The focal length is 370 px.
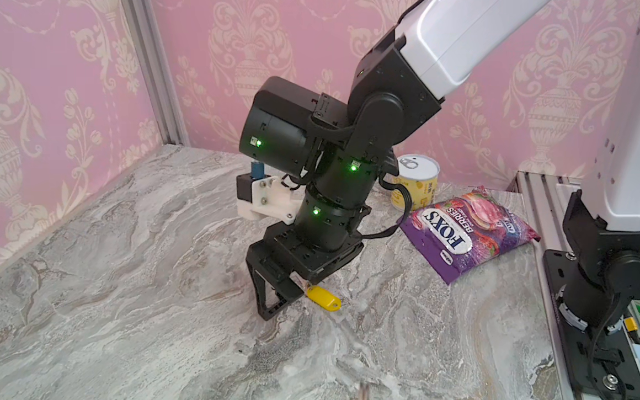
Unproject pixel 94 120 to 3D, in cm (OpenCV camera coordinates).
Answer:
(-38.1, -12.5, 69.5)

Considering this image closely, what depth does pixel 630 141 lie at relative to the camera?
274 mm

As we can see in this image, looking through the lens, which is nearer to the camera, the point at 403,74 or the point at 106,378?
the point at 403,74

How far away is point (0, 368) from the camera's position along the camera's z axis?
1.405ft

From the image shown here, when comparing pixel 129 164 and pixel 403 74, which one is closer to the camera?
pixel 403 74

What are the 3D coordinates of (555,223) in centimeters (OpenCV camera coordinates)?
(37.8, 3.5, 55.3)

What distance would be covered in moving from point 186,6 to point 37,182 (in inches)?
14.55

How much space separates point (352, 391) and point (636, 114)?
0.34 m

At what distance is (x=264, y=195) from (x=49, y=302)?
30.4 cm

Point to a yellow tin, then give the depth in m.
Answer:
[417, 179], 0.557 m

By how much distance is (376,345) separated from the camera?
40.9 centimetres

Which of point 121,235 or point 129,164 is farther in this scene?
point 129,164

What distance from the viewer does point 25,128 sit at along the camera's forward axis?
593 millimetres

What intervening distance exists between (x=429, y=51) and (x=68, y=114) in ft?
2.02

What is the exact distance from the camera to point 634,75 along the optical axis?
26.8 centimetres

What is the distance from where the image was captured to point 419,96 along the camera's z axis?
273 millimetres

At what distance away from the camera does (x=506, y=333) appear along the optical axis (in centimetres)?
40.5

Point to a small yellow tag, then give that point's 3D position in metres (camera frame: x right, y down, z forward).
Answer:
(322, 296), at (0.006, 0.114, 0.464)

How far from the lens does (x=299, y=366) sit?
1.301ft
